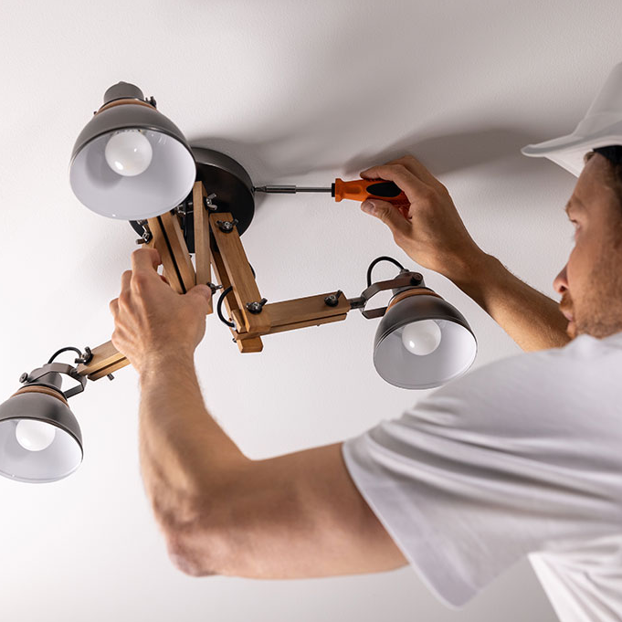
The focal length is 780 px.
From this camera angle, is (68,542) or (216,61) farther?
(68,542)

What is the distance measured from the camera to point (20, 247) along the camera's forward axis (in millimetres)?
1484

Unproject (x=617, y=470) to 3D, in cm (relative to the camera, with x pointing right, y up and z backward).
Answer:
(29, -15, -75)

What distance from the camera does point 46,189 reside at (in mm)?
1383

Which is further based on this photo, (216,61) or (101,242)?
(101,242)

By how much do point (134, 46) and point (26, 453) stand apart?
71cm

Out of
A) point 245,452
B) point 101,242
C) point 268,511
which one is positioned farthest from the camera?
point 245,452

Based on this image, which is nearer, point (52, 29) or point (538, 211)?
point (52, 29)

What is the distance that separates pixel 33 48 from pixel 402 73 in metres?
0.58

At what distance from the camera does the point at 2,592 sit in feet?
7.87

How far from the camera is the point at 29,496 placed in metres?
2.09

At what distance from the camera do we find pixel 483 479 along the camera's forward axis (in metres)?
0.76

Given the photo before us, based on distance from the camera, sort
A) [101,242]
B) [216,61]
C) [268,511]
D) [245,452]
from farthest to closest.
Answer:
[245,452]
[101,242]
[216,61]
[268,511]

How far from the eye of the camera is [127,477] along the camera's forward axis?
208 centimetres

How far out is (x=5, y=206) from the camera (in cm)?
141

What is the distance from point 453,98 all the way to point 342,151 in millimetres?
211

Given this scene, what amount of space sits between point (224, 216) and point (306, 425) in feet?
2.71

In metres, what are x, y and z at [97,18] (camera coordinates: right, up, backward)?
(-0.32, 0.43, -1.16)

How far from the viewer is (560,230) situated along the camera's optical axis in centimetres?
156

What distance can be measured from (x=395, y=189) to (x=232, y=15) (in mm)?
408

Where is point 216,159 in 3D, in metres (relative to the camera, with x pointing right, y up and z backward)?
(-0.17, 0.26, -1.37)

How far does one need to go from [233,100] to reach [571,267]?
605mm

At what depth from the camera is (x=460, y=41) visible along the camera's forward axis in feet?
4.01
